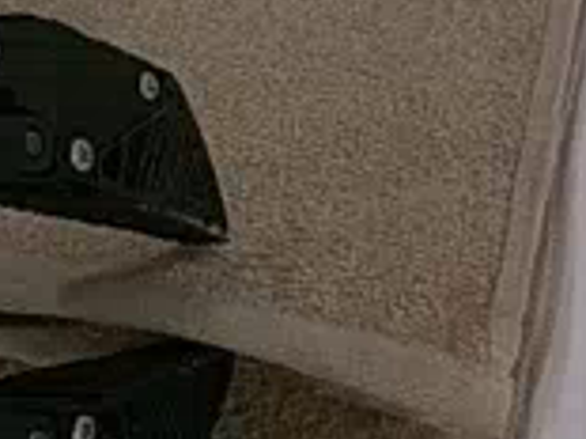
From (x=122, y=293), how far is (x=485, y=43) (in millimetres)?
134

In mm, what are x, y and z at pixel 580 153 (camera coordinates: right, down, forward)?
(94, -23, 260)

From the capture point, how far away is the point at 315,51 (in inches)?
10.07

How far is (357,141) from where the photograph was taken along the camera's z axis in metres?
0.24

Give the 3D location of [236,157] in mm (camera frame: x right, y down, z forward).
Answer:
(-14, -17, 237)

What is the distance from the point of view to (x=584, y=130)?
0.27 meters

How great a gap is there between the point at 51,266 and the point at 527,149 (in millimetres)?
134

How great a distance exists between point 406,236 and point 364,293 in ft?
0.07

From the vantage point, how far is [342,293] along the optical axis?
21.8 centimetres

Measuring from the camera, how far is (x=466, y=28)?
0.866ft

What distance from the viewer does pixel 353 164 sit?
23.8cm

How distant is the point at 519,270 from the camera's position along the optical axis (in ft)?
0.74

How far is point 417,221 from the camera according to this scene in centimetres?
23.0

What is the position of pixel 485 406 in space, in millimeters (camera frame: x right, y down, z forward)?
(49, 48, 205)

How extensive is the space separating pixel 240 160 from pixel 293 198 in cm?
1.8

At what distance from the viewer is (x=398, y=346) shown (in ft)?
0.69

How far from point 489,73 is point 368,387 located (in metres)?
0.11

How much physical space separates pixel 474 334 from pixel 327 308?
0.129 feet
